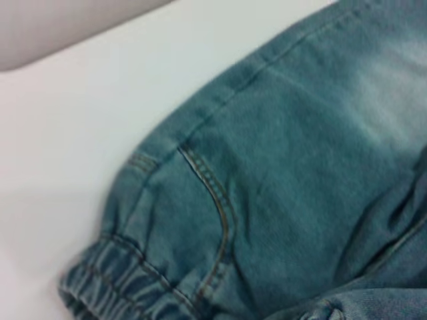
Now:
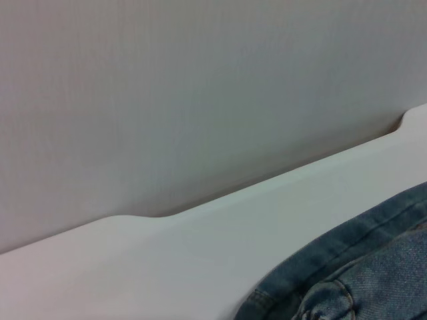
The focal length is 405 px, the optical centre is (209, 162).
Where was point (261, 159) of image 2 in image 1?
out of view
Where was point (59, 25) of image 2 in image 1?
out of view
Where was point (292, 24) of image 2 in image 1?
out of view
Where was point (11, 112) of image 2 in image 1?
out of view
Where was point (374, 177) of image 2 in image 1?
[262, 11]
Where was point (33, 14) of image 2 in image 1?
out of view
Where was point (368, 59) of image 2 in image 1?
out of view
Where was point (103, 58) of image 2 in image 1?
out of view
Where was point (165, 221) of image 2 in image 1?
[10, 81]
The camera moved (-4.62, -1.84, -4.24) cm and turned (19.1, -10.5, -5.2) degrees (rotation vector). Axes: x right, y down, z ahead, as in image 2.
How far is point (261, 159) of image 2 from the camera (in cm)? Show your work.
Same point in image 1: out of view, so can't triangulate
Depth: about 43.8 cm
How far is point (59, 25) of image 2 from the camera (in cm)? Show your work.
Same point in image 1: out of view, so can't triangulate
Depth: about 24.5 cm
